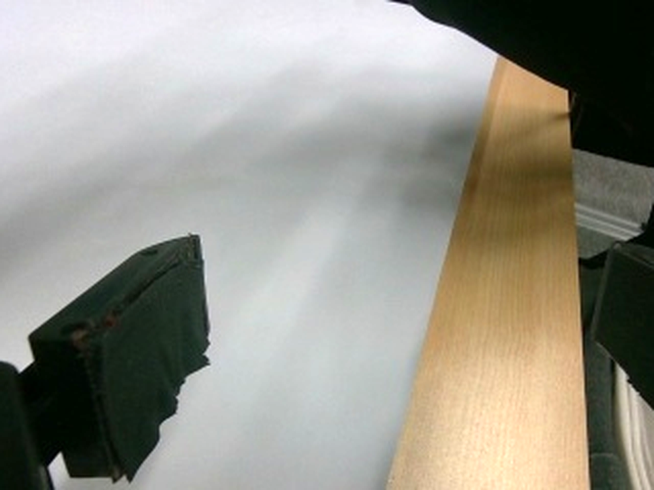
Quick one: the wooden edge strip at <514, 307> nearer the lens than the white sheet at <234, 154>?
Yes
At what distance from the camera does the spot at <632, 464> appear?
174 millimeters
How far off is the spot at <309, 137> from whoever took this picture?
273 millimeters
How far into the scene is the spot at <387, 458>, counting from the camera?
145 millimeters
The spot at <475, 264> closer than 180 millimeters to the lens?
No
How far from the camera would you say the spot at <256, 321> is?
178 millimeters
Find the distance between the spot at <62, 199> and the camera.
218 millimeters
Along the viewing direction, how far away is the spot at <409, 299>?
192 millimeters
